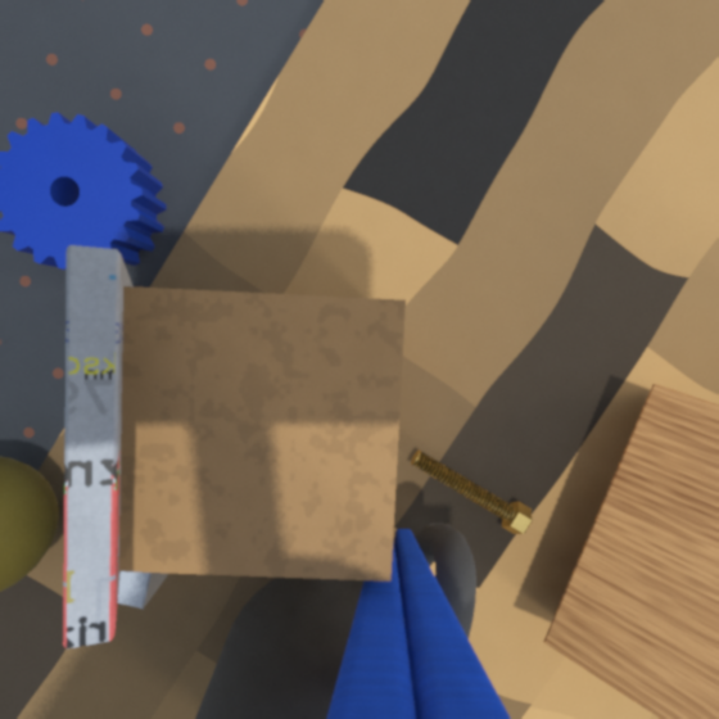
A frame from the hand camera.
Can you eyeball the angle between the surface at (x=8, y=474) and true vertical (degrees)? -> about 8°
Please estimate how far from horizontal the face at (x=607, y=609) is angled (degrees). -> about 34°
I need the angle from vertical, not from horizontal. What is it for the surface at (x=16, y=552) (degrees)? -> about 27°
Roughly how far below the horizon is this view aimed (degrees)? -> about 86°
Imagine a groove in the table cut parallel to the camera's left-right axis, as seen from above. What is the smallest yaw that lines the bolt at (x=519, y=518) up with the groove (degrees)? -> about 31°
